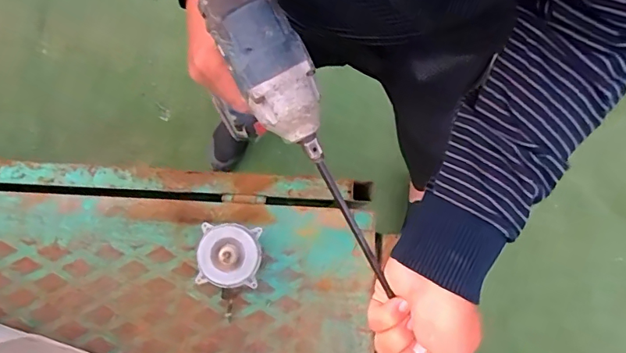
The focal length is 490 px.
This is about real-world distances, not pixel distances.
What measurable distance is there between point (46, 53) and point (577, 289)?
72.64 inches

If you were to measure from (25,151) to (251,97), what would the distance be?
1269mm

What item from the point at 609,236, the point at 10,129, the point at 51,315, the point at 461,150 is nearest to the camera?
the point at 461,150

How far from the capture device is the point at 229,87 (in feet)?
1.31

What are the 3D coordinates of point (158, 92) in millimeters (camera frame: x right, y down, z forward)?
(-461, -251, 1452)

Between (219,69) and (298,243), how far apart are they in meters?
0.52

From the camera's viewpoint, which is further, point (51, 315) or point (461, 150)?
point (51, 315)

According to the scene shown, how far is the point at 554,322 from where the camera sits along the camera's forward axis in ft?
5.23

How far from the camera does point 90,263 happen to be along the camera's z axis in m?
0.83

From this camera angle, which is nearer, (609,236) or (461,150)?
(461,150)

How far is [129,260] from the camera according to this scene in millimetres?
842

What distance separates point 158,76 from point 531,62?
127.8 cm

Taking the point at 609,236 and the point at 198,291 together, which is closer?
the point at 198,291

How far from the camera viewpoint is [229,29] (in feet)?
1.11

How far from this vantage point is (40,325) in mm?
803

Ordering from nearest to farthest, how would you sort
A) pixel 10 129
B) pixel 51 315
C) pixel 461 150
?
1. pixel 461 150
2. pixel 51 315
3. pixel 10 129

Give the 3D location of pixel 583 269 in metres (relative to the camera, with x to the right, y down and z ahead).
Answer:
(0.903, 0.312, 1.623)

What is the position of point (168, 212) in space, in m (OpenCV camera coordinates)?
(-0.254, 0.063, 0.858)

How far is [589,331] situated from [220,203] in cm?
136.5

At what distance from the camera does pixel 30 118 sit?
1.41 metres

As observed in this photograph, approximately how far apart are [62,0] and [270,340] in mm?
1287

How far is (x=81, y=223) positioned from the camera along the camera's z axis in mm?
834

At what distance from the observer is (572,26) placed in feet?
1.17
